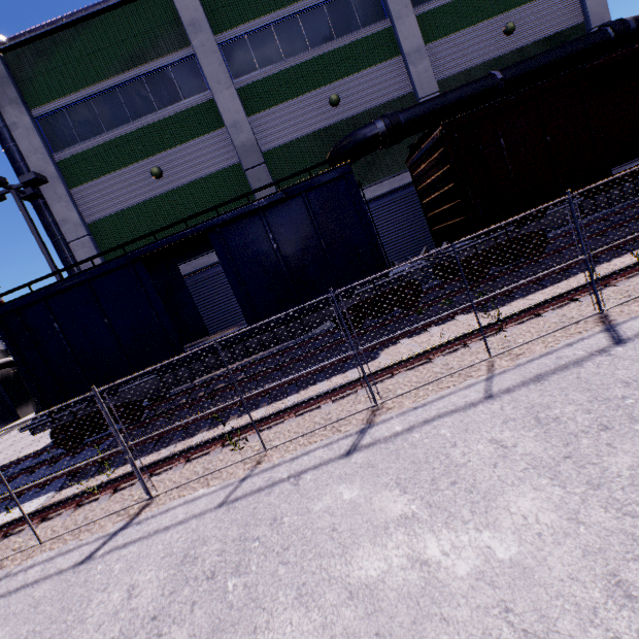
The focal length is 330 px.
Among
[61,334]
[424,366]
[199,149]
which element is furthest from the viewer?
[199,149]

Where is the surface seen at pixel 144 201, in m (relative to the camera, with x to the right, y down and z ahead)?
(-7.43, -5.00, 14.02)

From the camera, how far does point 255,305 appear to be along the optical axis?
977cm

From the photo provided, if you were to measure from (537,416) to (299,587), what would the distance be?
3.40 metres

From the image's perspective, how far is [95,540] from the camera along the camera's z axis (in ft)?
16.8

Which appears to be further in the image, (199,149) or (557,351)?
(199,149)

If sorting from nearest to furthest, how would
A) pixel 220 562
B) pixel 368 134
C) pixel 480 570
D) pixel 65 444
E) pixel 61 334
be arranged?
1. pixel 480 570
2. pixel 220 562
3. pixel 61 334
4. pixel 65 444
5. pixel 368 134

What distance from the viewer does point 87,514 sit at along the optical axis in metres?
5.92

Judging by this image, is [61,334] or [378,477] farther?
[61,334]

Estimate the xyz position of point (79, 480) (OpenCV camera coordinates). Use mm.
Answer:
(-5799, 3909, 7905)

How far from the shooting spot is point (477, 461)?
380cm

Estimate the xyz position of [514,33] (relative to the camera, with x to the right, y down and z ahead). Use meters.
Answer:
(8.35, -12.22, 14.29)

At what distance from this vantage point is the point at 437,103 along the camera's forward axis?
42.2ft

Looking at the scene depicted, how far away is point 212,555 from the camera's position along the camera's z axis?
12.7 feet

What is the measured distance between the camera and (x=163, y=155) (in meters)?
13.9

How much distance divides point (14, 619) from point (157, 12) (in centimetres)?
1863

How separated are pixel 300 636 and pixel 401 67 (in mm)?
17920

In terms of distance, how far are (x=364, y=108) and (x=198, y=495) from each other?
1534 centimetres

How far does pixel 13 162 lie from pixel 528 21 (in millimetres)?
22831

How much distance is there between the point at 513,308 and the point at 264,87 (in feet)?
43.3

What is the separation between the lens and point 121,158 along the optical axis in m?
13.8

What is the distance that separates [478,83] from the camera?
12914 millimetres

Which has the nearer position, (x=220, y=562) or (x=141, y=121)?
(x=220, y=562)
